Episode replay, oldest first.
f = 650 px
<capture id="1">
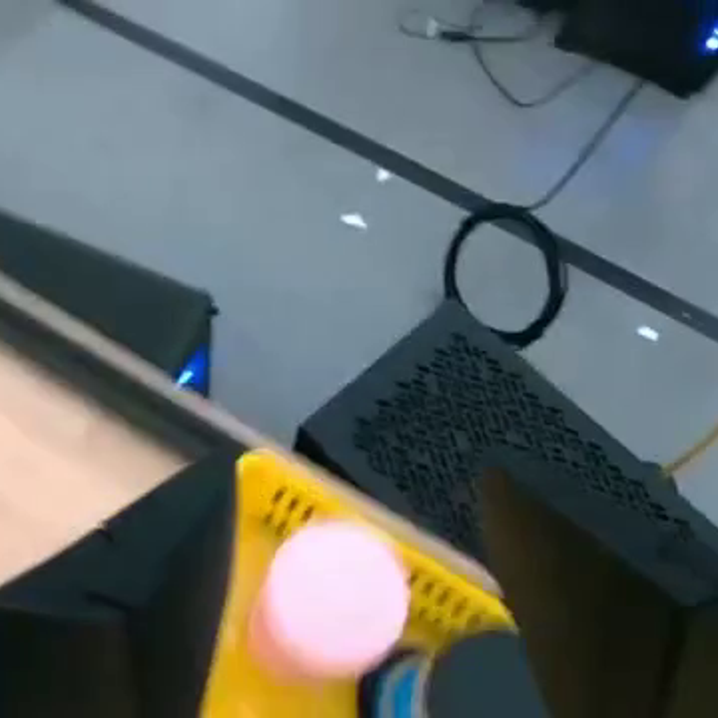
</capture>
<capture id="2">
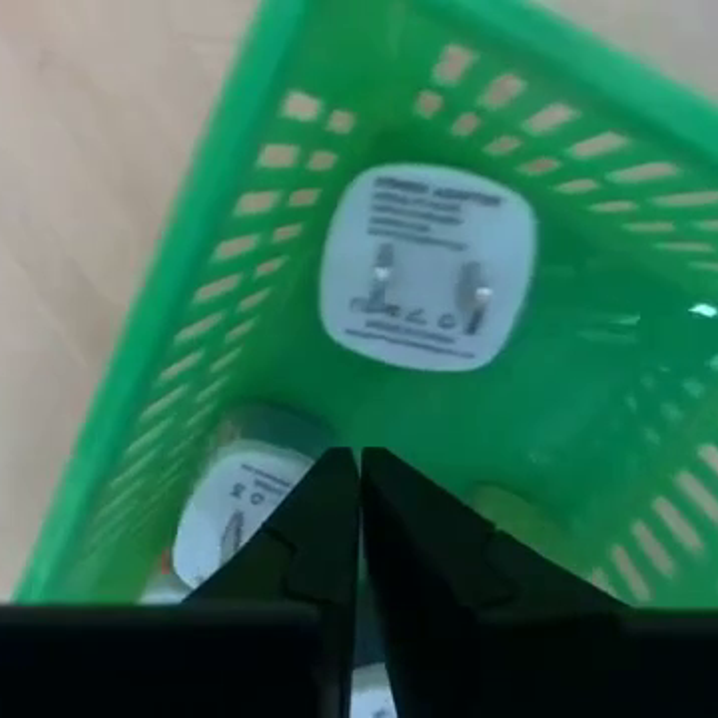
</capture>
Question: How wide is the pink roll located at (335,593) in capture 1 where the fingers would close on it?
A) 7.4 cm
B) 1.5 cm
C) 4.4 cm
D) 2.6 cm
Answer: C

